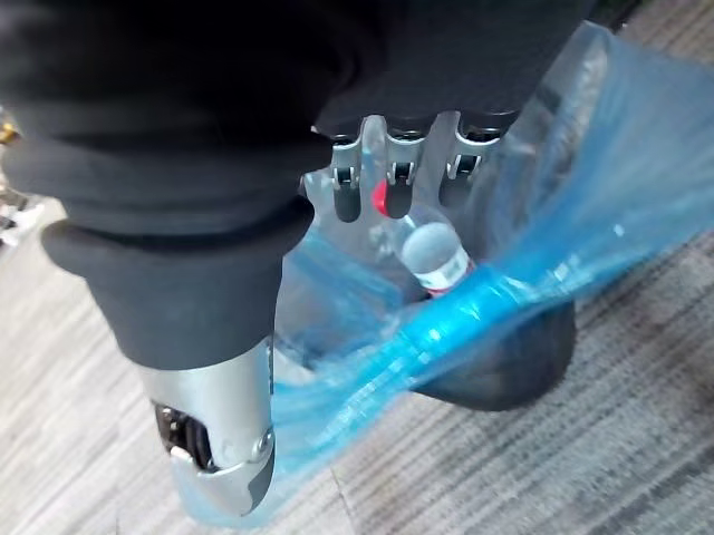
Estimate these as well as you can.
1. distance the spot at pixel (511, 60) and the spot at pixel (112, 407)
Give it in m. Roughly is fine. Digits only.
0.87
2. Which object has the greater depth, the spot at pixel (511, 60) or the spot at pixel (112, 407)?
spot at pixel (112, 407)
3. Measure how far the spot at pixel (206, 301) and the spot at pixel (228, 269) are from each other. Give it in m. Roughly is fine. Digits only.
0.01
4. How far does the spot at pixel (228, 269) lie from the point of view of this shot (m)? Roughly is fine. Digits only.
0.06
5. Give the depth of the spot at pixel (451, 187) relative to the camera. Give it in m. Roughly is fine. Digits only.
0.20
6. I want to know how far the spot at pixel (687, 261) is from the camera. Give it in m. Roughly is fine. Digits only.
0.29
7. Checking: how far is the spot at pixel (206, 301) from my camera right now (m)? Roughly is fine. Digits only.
0.07
